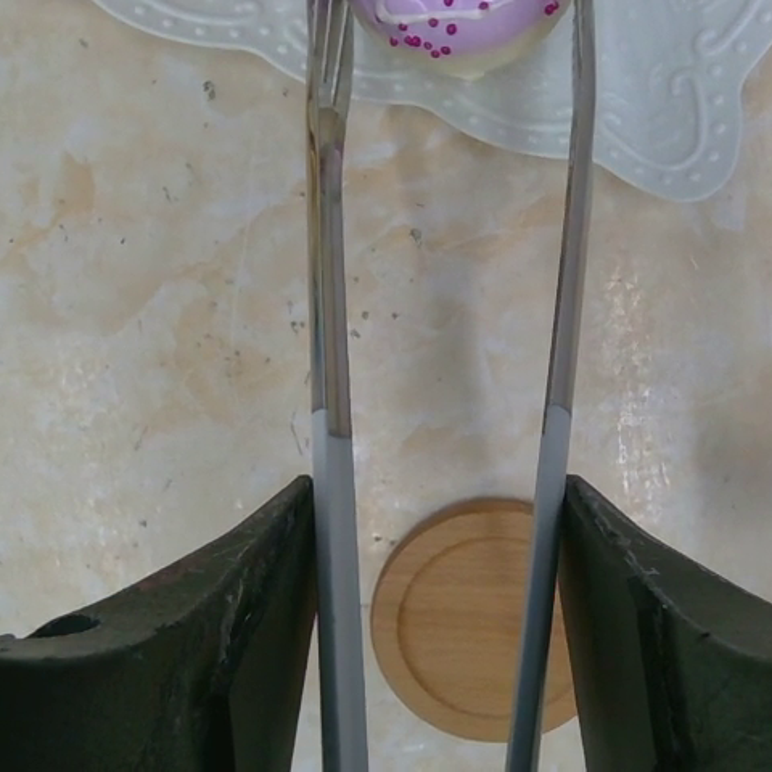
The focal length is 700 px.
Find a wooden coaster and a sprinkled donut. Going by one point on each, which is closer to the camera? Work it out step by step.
Wooden coaster: at (452, 579), depth ≈ 24.7 cm
Sprinkled donut: at (467, 36), depth ≈ 18.0 cm
Compare the depths: 18.0 < 24.7
Answer: sprinkled donut
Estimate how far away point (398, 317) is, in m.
0.240
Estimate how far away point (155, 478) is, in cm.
25.0
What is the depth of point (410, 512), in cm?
25.0
